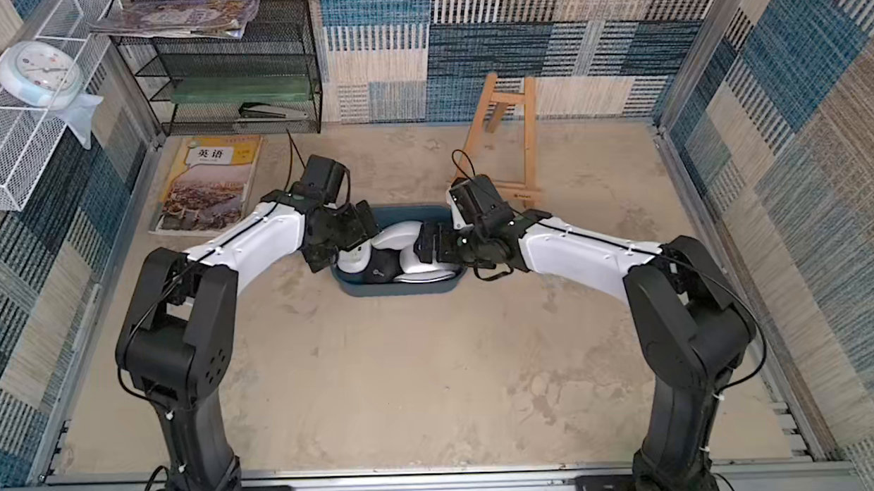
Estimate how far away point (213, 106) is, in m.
1.203
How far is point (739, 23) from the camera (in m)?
1.004
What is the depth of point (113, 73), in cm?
108.0
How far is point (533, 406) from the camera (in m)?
0.844
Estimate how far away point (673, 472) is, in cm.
62.7
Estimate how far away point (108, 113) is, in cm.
108.6
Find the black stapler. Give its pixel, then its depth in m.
(250, 109), 1.105 m
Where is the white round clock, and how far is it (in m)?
(46, 75), 0.764 m
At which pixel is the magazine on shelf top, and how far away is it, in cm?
(165, 18), 88.4 cm
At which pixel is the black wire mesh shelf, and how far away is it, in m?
(249, 82), 1.132 m
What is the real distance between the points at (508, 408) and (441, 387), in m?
0.109
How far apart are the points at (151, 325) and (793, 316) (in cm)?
98.1
